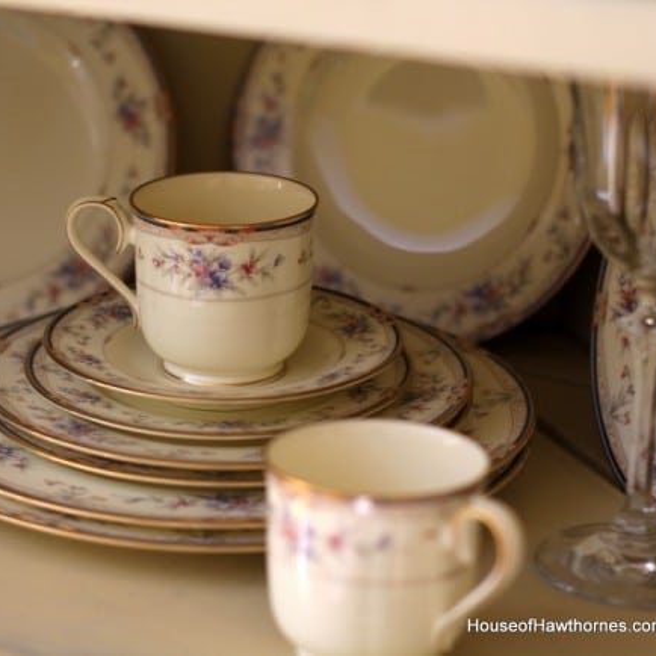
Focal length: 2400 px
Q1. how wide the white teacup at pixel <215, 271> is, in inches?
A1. Something like 3.6 inches.

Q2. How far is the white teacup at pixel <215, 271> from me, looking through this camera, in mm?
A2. I'd say 996 millimetres.

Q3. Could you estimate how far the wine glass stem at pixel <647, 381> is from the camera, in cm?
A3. Around 96.3 centimetres.

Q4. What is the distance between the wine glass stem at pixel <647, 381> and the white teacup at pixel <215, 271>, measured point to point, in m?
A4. Roughly 0.182 metres.

